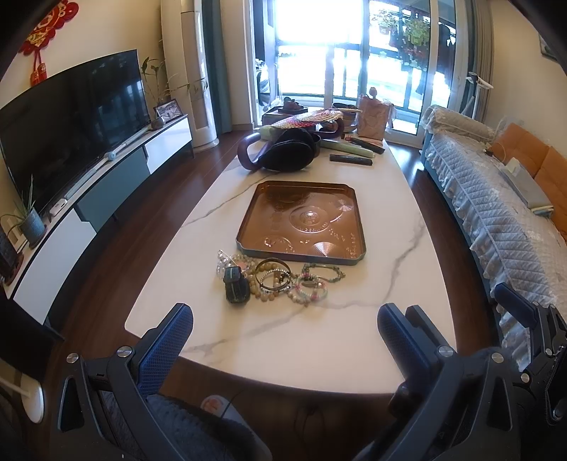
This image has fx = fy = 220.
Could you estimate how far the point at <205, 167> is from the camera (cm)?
155.7cm
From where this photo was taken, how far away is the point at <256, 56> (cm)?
196.5cm
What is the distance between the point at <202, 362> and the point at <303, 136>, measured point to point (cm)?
59.8cm
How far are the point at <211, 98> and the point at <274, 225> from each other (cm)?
194.5cm
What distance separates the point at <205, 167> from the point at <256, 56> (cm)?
178.0cm
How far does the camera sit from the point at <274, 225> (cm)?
47.0cm
